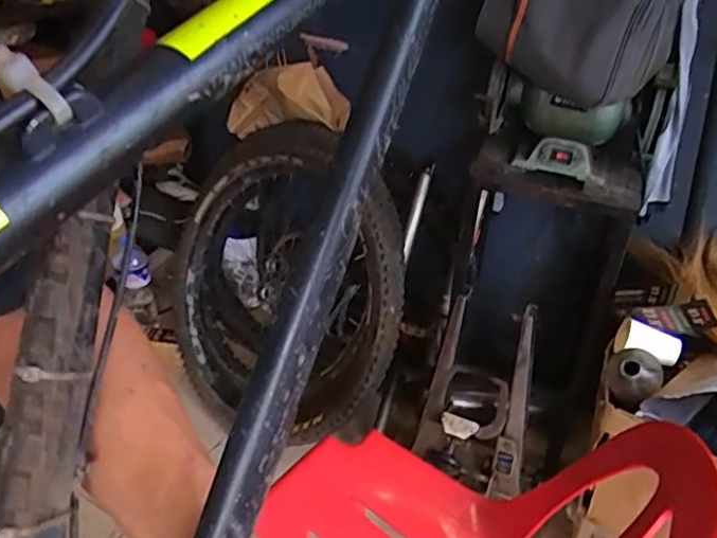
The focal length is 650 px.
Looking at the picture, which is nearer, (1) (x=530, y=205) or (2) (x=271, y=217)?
(1) (x=530, y=205)

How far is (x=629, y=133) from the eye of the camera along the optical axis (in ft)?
3.28

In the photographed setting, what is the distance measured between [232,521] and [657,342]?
984 millimetres

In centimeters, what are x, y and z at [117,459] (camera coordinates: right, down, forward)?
(-12.8, 10.1, 35.5)

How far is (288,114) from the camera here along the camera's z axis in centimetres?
142.9

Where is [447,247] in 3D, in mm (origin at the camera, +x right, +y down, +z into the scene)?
(191, -47, 1381)

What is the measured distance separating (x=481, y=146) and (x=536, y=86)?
13.4 centimetres

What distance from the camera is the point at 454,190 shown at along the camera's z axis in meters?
1.26

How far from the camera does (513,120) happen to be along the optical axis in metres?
1.11

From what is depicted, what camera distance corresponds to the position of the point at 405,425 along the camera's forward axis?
159.2 cm

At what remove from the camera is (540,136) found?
1.08m

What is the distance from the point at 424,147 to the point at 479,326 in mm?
534

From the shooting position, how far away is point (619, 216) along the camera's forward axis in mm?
1004

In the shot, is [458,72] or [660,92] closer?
[660,92]

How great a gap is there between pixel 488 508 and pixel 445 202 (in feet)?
2.09

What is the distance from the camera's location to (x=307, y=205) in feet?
4.75

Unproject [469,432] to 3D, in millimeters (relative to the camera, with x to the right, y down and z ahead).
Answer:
(188, 276, 1086)

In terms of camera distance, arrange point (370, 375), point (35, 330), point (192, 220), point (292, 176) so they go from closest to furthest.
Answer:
point (35, 330)
point (370, 375)
point (292, 176)
point (192, 220)

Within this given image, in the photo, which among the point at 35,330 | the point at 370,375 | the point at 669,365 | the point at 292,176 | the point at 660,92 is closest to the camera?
the point at 35,330

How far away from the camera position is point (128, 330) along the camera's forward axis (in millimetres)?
390

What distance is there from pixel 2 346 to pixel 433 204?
107.3 centimetres

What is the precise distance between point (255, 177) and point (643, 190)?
82.0 cm

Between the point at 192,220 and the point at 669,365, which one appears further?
the point at 192,220
